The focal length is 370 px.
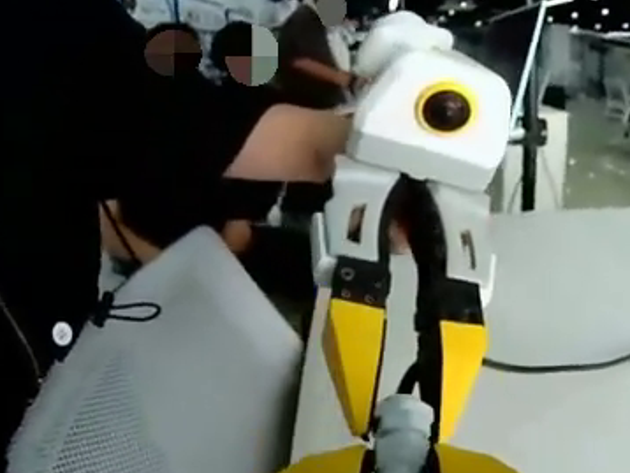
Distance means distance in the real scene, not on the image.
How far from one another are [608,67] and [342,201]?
5561mm

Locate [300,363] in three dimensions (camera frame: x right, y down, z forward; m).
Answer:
(-0.019, 0.137, 0.393)

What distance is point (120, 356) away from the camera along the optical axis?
24.2 cm

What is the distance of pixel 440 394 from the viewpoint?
0.126 metres

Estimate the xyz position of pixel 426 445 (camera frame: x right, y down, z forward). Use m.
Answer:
(0.033, 0.065, 0.099)

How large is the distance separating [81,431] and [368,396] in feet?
0.666

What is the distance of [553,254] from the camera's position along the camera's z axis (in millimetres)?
464

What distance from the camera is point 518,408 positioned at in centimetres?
26.3

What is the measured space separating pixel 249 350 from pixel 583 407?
319 mm

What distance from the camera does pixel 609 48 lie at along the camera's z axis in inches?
133.55

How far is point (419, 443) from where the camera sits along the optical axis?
9.9 centimetres

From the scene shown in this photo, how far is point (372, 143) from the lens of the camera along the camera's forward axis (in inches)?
6.81

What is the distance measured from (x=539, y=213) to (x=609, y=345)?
351mm

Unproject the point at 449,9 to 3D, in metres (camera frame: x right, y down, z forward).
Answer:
(1.624, -3.095, 4.106)

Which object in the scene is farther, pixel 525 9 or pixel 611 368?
pixel 525 9

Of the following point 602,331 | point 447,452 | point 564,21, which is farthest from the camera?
point 564,21

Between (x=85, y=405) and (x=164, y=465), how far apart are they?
70mm

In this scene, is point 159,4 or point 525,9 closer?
point 525,9

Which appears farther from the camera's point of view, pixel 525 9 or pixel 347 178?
pixel 525 9

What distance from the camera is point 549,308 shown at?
1.199 ft

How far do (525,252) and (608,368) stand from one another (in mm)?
244

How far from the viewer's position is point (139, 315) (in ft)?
0.893

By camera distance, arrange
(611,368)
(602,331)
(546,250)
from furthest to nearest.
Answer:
(546,250) → (602,331) → (611,368)
